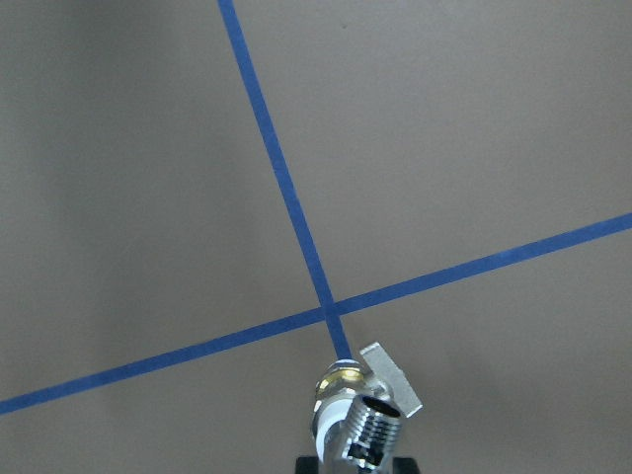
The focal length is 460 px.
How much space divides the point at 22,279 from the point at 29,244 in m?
0.027

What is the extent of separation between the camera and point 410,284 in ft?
1.023

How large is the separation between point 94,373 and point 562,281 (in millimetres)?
336

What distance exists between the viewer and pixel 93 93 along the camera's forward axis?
12.87 inches

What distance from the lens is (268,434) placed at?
1.064 feet

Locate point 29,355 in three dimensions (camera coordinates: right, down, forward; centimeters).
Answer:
(-21.4, 8.9, 33.9)

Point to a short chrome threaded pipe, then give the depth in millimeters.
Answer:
(371, 430), 168 millimeters

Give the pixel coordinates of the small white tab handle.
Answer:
(391,379)

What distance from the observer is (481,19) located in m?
0.301

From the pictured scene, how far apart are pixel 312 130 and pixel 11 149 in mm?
223

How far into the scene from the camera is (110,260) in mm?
330

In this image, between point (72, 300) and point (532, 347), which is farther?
point (72, 300)

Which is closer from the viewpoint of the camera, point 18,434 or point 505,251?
point 505,251

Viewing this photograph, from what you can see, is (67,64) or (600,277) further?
(67,64)

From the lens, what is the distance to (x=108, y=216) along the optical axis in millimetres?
329

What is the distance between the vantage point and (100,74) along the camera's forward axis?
1.069ft

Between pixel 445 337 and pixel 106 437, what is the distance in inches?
10.14

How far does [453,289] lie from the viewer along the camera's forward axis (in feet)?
1.015

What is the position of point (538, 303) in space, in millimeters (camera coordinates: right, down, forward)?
(149, 46, 305)
